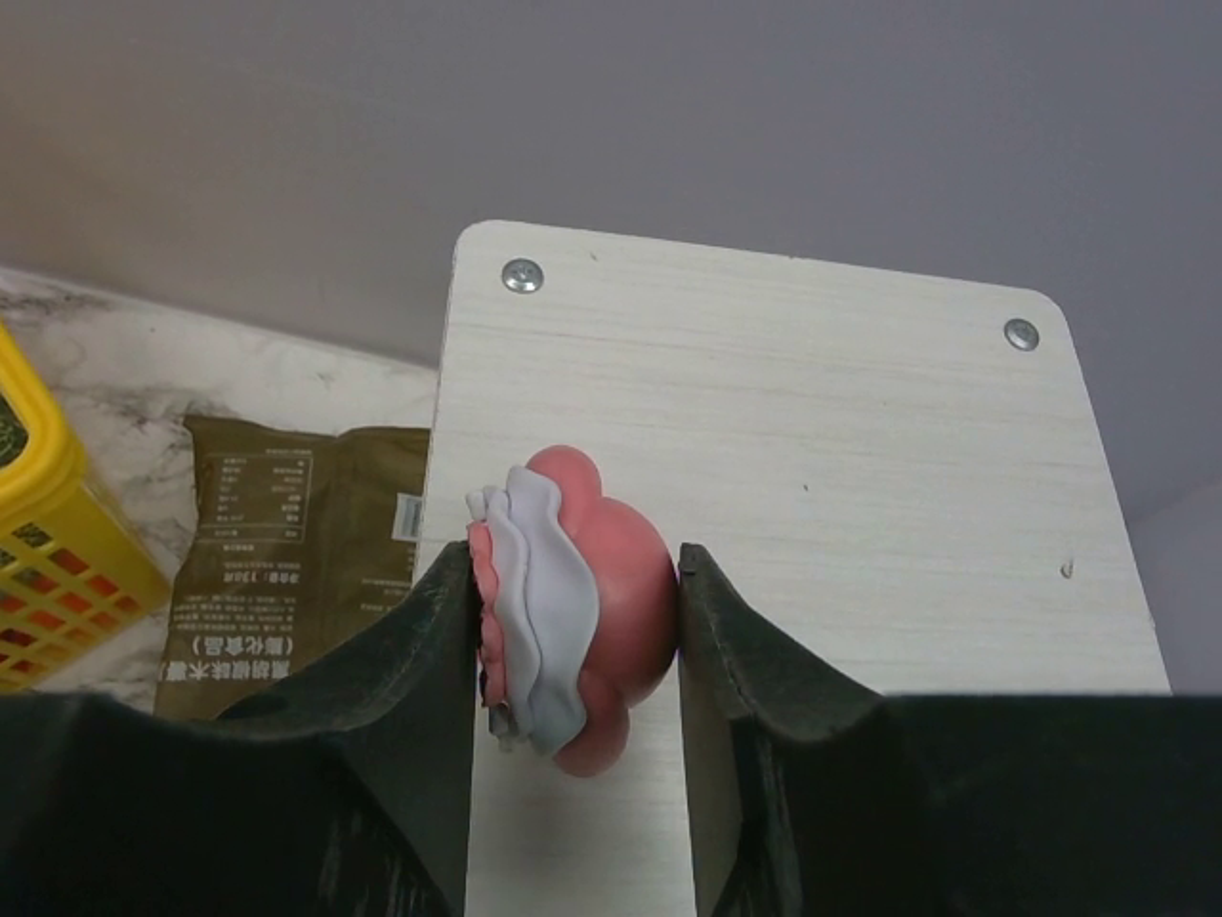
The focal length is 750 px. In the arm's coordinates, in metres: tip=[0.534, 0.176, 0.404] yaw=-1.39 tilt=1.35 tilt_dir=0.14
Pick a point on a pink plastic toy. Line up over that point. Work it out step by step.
Pink plastic toy: at (629, 597)
Going straight down, the gripper lands at: (585, 561)
Gap right in the image ≈ 0.004 m
Gap up in the image ≈ -0.013 m
Image right, in the arm's axes = (cos(yaw), sin(yaw)) = (cos(-1.39), sin(-1.39)) = (0.180, -0.984)
Image up, in the arm's axes = (-sin(yaw), cos(yaw)) = (0.984, 0.180)
Move = gap right × image right + gap up × image up = 0.004 × (0.180, -0.984) + (-0.013) × (0.984, 0.180) = (-0.012, -0.006) m
Target = tip + move = (0.534, 0.176) + (-0.012, -0.006) = (0.522, 0.170) m
Length of the move = √((-0.012)² + (-0.006)²) = 0.013 m
Lined up before moving (within 0.02 m)? 0.013 < 0.02, so yes
